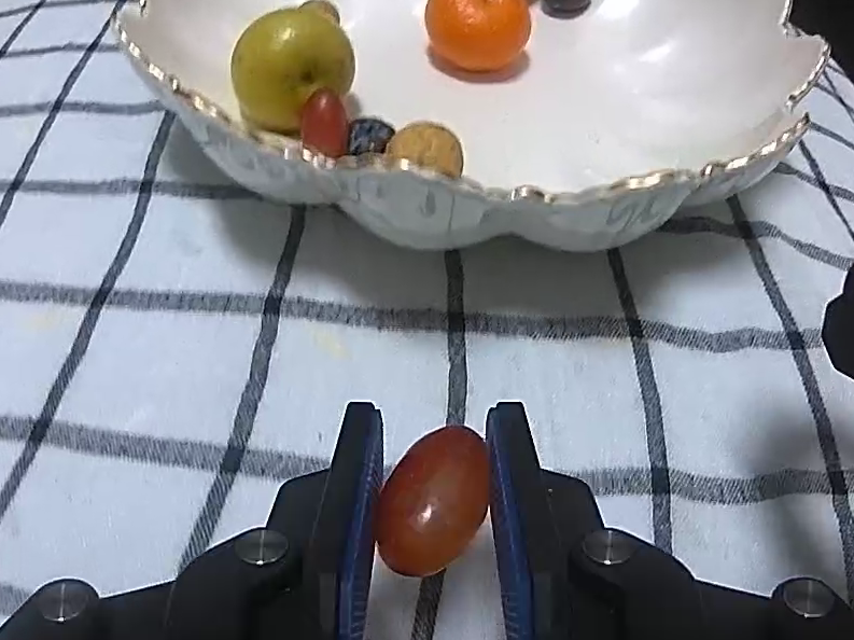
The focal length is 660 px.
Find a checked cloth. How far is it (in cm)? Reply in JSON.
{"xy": [7, 350], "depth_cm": 18.6}
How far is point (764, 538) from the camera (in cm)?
15.9
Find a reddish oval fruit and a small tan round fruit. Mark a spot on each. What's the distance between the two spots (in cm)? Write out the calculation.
Reddish oval fruit: pixel (431, 511), depth ~ 10.5 cm
Small tan round fruit: pixel (437, 141), depth ~ 22.2 cm
Gap in the image plane ~ 8.1 cm
Depth gap = 22.2 - 10.5 = 11.7 cm
Distance = sqrt(gap in the image plane**2 + depth gap**2) = sqrt(8.1**2 + 11.7**2) = 14.2 cm
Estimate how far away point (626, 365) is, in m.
0.200
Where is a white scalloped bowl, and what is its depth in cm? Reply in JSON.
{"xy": [641, 107], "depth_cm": 28.0}
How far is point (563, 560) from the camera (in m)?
0.074
